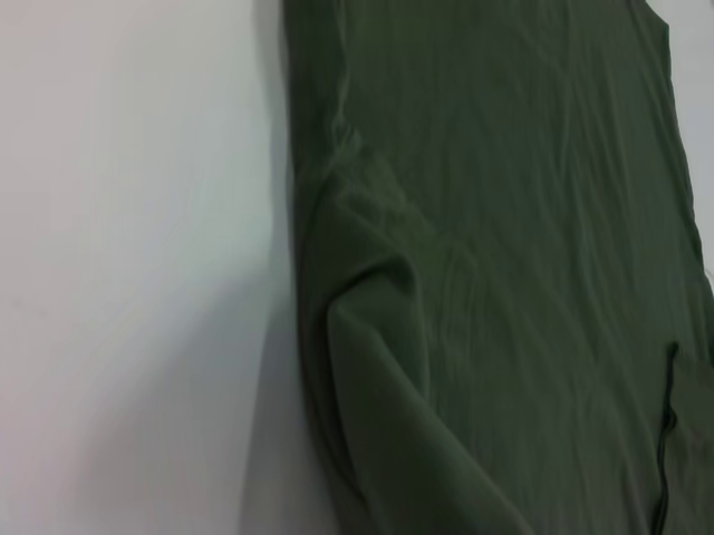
the shirt seen at (502, 223) to pixel (214, 411) straight line	8.1 inches
closest to lens, pixel (283, 58) or the shirt seen at (502, 223)	Pixel (283, 58)
proximity winner pixel (31, 242) vs pixel (576, 357)	Pixel (31, 242)
pixel (500, 358) depth	12.3 inches
spatial distance pixel (492, 182) to pixel (500, 358)	3.8 inches
range pixel (283, 58) to pixel (31, 242)	5.1 inches
camera-to-pixel (492, 182) distance	14.0 inches
pixel (406, 379) depth estimate	8.6 inches
